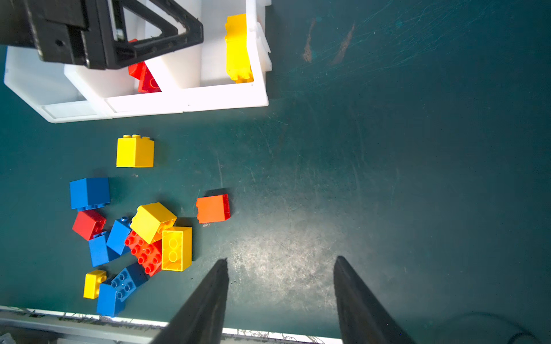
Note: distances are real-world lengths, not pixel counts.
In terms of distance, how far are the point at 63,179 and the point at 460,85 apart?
594mm

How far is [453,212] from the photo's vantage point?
0.21 meters

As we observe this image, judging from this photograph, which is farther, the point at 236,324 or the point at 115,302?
the point at 115,302

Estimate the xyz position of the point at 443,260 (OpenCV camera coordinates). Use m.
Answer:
(0.184, 0.103, 0.213)

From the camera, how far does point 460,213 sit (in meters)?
0.21

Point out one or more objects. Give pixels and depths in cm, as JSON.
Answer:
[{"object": "metal rail", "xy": [89, 322], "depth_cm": 30.2}, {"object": "single yellow brick", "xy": [135, 151], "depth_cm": 27.2}, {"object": "single red brick", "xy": [211, 209], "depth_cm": 25.7}]

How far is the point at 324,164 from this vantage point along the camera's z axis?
246mm

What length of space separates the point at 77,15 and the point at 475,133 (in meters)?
0.35

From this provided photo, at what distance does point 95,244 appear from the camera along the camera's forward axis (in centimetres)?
29.2

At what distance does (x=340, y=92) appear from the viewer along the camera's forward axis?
9.75 inches

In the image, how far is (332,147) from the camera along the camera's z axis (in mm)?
245

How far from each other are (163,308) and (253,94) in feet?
1.00

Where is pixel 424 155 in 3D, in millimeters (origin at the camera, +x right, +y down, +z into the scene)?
(171, -6, 224)

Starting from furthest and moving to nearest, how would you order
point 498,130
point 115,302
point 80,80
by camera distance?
1. point 115,302
2. point 80,80
3. point 498,130

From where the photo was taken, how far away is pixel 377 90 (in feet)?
0.78

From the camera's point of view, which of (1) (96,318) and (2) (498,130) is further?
(1) (96,318)

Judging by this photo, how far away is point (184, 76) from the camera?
257 millimetres

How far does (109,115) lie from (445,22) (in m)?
0.45
